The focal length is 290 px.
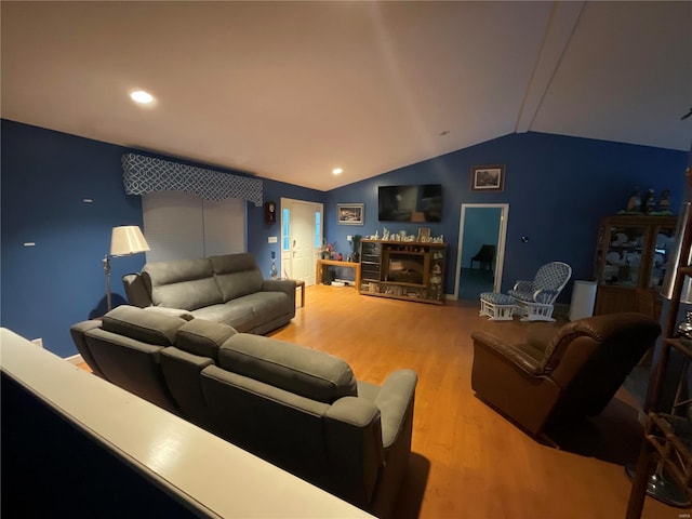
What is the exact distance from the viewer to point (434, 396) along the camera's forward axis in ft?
7.86

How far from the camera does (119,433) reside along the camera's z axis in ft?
2.19

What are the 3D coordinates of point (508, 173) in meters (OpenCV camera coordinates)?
(2.81, -1.48, 4.95)

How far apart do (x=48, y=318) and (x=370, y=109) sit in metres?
3.72

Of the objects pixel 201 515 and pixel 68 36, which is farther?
pixel 68 36

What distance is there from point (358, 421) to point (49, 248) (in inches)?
125

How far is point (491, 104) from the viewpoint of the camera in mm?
3471

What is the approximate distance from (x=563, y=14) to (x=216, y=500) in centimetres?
311

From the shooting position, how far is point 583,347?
1.57 metres

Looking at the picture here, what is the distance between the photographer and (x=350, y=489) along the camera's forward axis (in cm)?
106

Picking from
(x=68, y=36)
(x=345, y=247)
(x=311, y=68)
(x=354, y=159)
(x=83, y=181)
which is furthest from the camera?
(x=345, y=247)

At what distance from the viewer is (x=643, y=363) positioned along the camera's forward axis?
2.97 meters

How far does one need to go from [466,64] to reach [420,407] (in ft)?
9.56

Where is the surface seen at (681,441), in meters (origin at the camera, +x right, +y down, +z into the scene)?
(1.23, 0.67, 1.05)

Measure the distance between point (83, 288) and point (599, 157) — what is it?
6.94m

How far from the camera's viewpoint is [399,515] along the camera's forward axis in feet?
4.65

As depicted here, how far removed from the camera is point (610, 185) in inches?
174

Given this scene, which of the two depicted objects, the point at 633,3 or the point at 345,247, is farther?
the point at 345,247

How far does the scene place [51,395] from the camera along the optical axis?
829 mm

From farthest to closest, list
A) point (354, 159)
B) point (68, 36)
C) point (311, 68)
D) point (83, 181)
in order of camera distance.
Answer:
1. point (354, 159)
2. point (83, 181)
3. point (311, 68)
4. point (68, 36)

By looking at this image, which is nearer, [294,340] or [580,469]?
[580,469]

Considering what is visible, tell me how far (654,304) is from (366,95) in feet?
11.8

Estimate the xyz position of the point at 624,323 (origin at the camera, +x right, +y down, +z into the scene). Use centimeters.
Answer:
(148, 34, 153)
